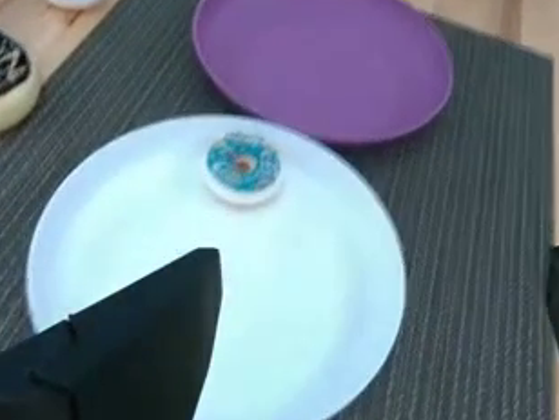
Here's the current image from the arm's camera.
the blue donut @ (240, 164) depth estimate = 14in
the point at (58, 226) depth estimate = 13in
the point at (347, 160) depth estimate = 16in
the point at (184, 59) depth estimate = 17in
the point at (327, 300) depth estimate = 13in
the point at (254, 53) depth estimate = 17in
